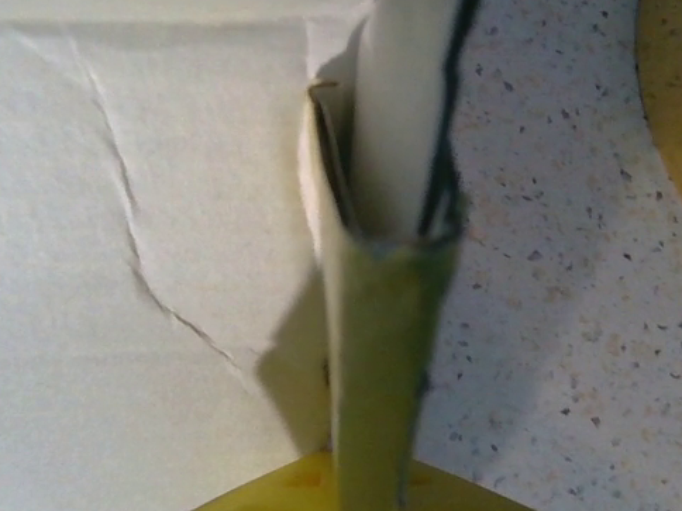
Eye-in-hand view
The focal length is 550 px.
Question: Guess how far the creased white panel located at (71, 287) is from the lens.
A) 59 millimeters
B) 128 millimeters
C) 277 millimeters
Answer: B

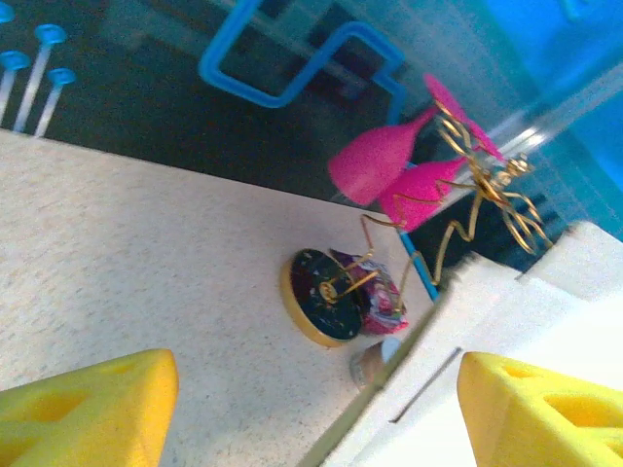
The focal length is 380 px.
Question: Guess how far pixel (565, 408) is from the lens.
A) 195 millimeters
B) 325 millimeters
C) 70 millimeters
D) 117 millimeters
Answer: C

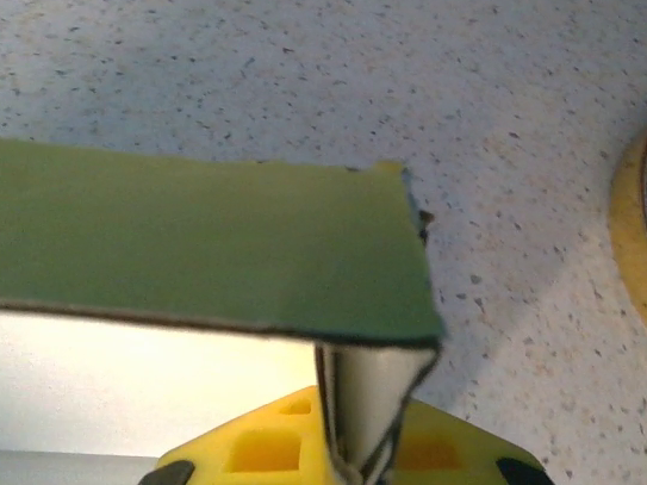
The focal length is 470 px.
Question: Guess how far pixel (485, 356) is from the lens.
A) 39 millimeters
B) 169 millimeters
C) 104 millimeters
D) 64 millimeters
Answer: B

